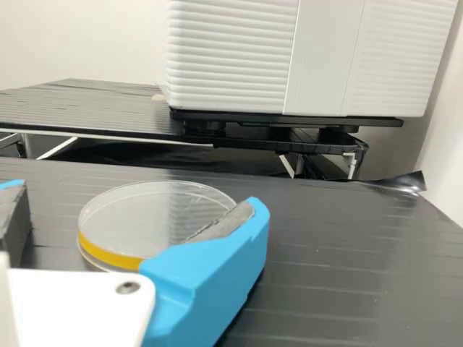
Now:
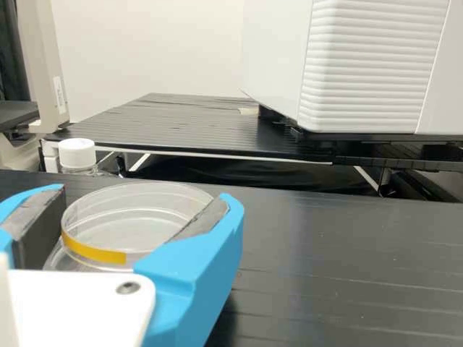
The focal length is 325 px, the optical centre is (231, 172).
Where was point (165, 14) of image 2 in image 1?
out of view
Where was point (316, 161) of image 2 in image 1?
[198, 144]
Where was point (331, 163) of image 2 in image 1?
[213, 145]
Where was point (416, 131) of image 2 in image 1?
[283, 112]
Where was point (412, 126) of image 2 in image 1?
[279, 106]
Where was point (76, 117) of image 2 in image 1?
out of view
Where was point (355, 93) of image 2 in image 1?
[214, 69]
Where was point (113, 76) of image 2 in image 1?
[37, 61]
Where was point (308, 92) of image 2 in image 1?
[168, 67]
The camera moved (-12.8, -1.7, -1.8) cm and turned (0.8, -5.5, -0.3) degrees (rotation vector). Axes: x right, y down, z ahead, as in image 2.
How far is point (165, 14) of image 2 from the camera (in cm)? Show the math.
In image 1: out of view, so can't triangulate
Depth by eye ≈ 118.5 cm
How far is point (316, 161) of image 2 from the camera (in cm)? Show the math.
In image 1: (198, 144)
Lens distortion: small
Without the rotation = (198, 144) rotated by (-0.8, 5.5, 0.3) degrees = (229, 149)
Disparity in x = 229 - 316 = -87 px
Pixels from centre = 229 - 231 = -2 px
Depth = (focal length · move right - pixels from centre · move ahead) / disparity = (325 · (-12.8) - (-2) · (-1.8)) / (-87) = (-4160 - 3.6) / (-87) = -4163.6 / (-87) = 47.9 cm
